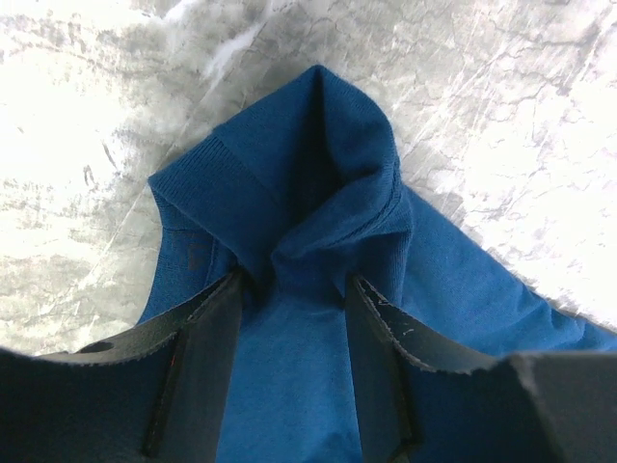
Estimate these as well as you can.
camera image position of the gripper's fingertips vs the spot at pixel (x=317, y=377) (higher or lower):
higher
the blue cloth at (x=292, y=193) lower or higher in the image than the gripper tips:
higher
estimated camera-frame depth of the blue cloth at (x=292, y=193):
134 millimeters
